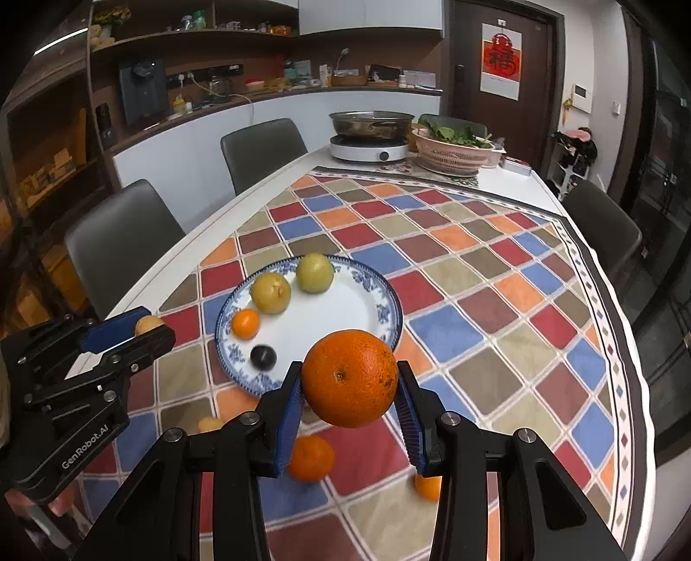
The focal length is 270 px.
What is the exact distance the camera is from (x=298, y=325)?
29.9 centimetres

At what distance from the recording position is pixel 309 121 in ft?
4.978

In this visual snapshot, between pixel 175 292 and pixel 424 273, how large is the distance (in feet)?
1.228

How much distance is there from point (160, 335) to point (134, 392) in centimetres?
20.8

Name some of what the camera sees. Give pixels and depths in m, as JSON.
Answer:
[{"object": "orange", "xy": [350, 378], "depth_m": 0.091}]

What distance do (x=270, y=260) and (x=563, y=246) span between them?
0.577m

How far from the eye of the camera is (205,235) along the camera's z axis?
0.465m

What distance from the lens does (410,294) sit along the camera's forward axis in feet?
1.093

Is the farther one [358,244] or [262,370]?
[358,244]

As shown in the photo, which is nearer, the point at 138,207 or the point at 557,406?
the point at 557,406

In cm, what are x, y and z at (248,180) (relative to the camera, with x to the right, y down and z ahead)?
(-33.8, -39.4, 78.9)

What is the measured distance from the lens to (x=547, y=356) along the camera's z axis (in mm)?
253

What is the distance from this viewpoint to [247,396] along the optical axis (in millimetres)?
239

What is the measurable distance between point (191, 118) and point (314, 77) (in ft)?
4.484

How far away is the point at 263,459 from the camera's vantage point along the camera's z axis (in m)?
0.063

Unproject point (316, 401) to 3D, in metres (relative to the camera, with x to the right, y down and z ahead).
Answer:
(-0.012, 0.039, 0.094)

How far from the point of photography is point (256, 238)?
44.0 cm

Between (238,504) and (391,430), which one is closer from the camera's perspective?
(238,504)
